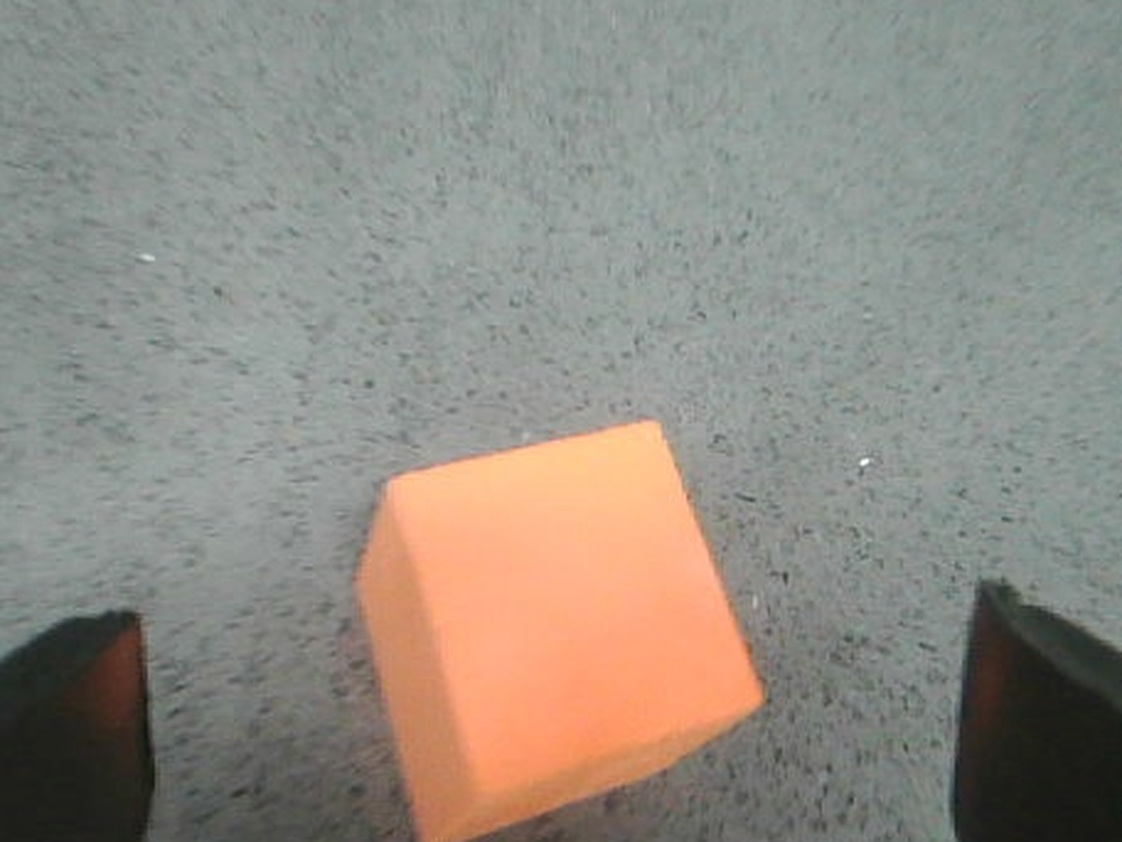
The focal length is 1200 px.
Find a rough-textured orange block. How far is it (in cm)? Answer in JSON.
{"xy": [545, 604], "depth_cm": 22.6}
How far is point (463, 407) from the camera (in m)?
0.311
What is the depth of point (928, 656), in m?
0.311
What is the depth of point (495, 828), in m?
0.262
